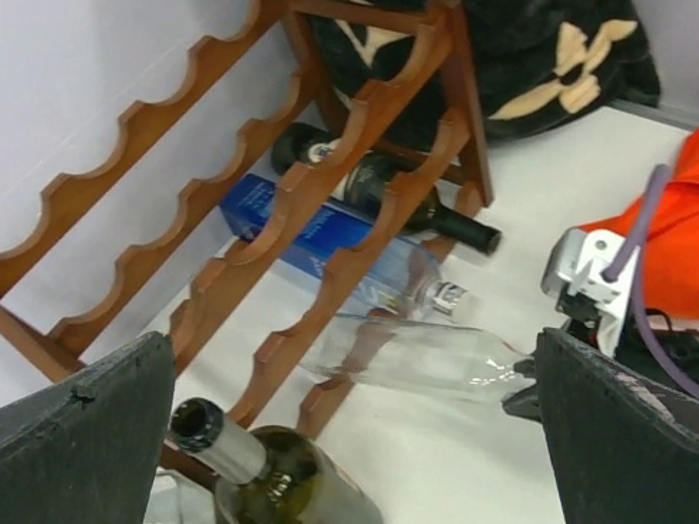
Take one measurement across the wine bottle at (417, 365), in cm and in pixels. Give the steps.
Actual size ≈ 6.4 cm
Edges: (414, 392), (424, 324)
Apparent size = √((424 - 414)² + (392 - 324)²) = 69 px
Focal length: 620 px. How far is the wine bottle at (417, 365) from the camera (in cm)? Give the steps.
Depth = focal length · actual size / apparent size = 620 · 6.4 / 69 = 57.5 cm
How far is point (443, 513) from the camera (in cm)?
54.4
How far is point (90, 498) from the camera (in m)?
0.101
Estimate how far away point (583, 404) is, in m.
0.115
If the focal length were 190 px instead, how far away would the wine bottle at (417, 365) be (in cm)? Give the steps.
Depth = focal length · actual size / apparent size = 190 · 6.4 / 69 = 17.6 cm
